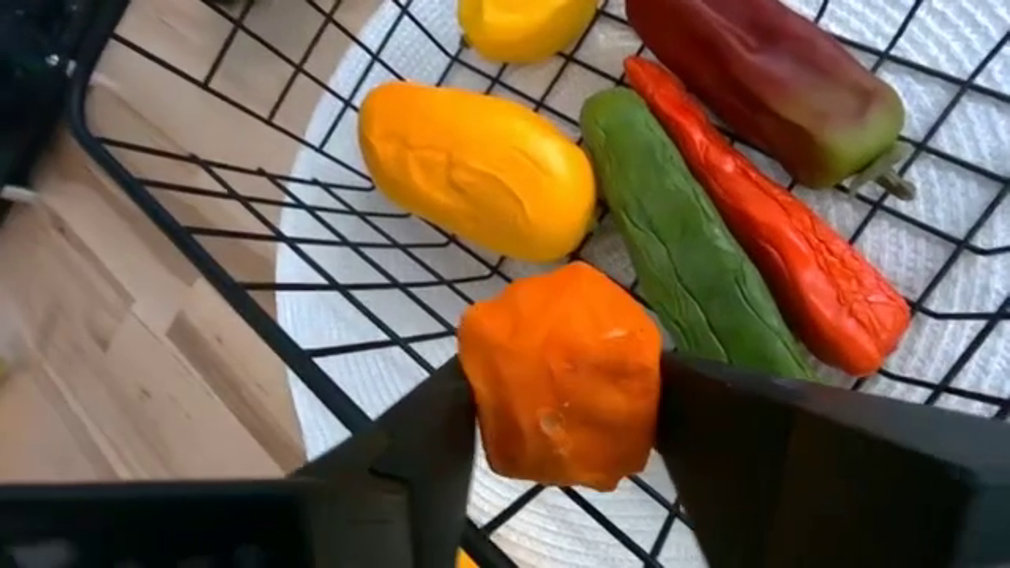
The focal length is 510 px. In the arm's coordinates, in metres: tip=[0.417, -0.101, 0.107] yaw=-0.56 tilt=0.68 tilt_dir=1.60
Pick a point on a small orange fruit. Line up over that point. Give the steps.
Small orange fruit: at (562, 374)
Spot straight below the gripper: (566, 371)
Offset right in the picture ≈ 0.006 m
Offset up in the picture ≈ -0.001 m
Picture right, in the arm's axes = (cos(yaw), sin(yaw)) = (cos(-0.56), sin(-0.56)) = (0.847, -0.531)
Picture up, in the arm's axes = (-sin(yaw), cos(yaw)) = (0.531, 0.847)
Move = offset right * picture right + offset up * picture up = 0.006 * (0.847, -0.531) + (-0.001) * (0.531, 0.847) = (0.005, -0.004) m
Goal = tip + move = (0.417, -0.101) + (0.005, -0.004) = (0.422, -0.105) m
Length of the move = sqrt(0.005^2 + (-0.004)^2) = 0.006 m
Lined up already (within 0.02 m)? 0.006 < 0.02, so yes
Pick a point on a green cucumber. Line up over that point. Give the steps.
Green cucumber: at (680, 251)
Spot straight below the gripper: (566, 371)
Offset right in the picture ≈ 0.017 m
Offset up in the picture ≈ 0.041 m
Picture right, in the arm's axes = (cos(yaw), sin(yaw)) = (cos(-0.56), sin(-0.56)) = (0.847, -0.531)
Picture up, in the arm's axes = (-sin(yaw), cos(yaw)) = (0.531, 0.847)
Move = offset right * picture right + offset up * picture up = 0.017 * (0.847, -0.531) + 0.041 * (0.531, 0.847) = (0.036, 0.026) m
Goal = tip + move = (0.417, -0.101) + (0.036, 0.026) = (0.453, -0.075) m
Length of the move = sqrt(0.036^2 + 0.026^2) = 0.044 m
Lined up already (within 0.02 m)? 0.044 >= 0.02, so no
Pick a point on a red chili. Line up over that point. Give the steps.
Red chili: at (770, 237)
Spot straight below the gripper: (566, 371)
Offset right in the picture ≈ 0.046 m
Offset up in the picture ≈ 0.045 m
Picture right, in the arm's axes = (cos(yaw), sin(yaw)) = (cos(-0.56), sin(-0.56)) = (0.847, -0.531)
Picture up, in the arm's axes = (-sin(yaw), cos(yaw)) = (0.531, 0.847)
Move = offset right * picture right + offset up * picture up = 0.046 * (0.847, -0.531) + 0.045 * (0.531, 0.847) = (0.063, 0.014) m
Goal = tip + move = (0.417, -0.101) + (0.063, 0.014) = (0.480, -0.087) m
Length of the move = sqrt(0.063^2 + 0.014^2) = 0.065 m
Lined up already (within 0.02 m)? 0.065 >= 0.02, so no
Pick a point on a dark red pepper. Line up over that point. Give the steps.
Dark red pepper: at (770, 82)
Spot straight below the gripper: (566, 371)
Offset right in the picture ≈ 0.051 m
Offset up in the picture ≈ 0.100 m
Picture right, in the arm's axes = (cos(yaw), sin(yaw)) = (cos(-0.56), sin(-0.56)) = (0.847, -0.531)
Picture up, in the arm's axes = (-sin(yaw), cos(yaw)) = (0.531, 0.847)
Move = offset right * picture right + offset up * picture up = 0.051 * (0.847, -0.531) + 0.100 * (0.531, 0.847) = (0.096, 0.058) m
Goal = tip + move = (0.417, -0.101) + (0.096, 0.058) = (0.513, -0.043) m
Length of the move = sqrt(0.096^2 + 0.058^2) = 0.112 m
Lined up already (within 0.02 m)? 0.112 >= 0.02, so no
